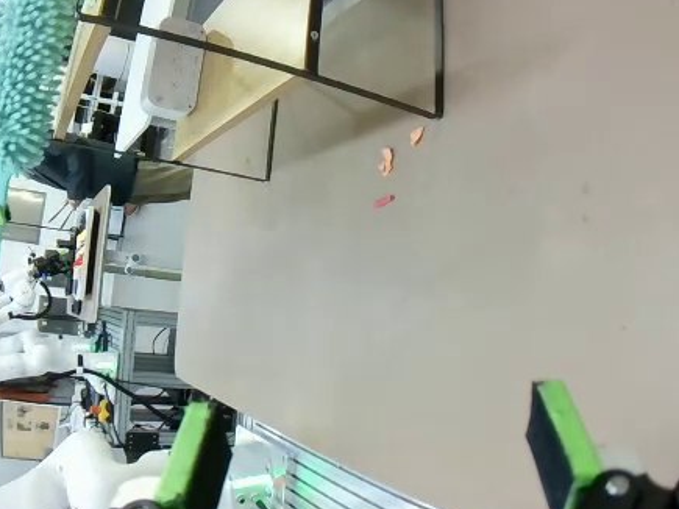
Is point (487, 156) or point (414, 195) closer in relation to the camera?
point (487, 156)

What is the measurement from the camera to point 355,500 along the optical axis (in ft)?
2.708

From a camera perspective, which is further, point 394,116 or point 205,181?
point 205,181

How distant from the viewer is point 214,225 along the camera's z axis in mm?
1082

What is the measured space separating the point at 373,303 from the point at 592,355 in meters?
0.282

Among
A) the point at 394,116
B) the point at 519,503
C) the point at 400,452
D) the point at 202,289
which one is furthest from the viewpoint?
the point at 202,289

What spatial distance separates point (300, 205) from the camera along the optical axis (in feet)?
2.597

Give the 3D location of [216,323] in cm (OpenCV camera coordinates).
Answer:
(-22.5, 12.8, 100.8)

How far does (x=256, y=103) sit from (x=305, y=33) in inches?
4.41

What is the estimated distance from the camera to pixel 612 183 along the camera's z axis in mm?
387

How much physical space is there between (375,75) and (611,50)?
333 millimetres

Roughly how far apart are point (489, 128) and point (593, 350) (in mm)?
227

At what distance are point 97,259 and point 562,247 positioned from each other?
2.149 metres

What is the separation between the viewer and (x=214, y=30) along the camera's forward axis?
710mm

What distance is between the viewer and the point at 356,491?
2.718 feet

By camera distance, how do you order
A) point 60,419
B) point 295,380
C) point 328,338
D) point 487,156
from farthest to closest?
1. point 60,419
2. point 295,380
3. point 328,338
4. point 487,156

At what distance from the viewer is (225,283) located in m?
0.995

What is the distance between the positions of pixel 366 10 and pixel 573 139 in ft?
1.322

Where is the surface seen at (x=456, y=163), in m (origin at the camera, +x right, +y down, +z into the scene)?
(0.115, -0.088, 0.535)

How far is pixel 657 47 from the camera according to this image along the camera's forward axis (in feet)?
1.165

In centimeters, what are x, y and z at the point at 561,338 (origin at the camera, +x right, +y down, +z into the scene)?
(17.3, 6.5, 41.2)

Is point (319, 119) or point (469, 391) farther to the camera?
point (319, 119)

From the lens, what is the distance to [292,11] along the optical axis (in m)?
0.506
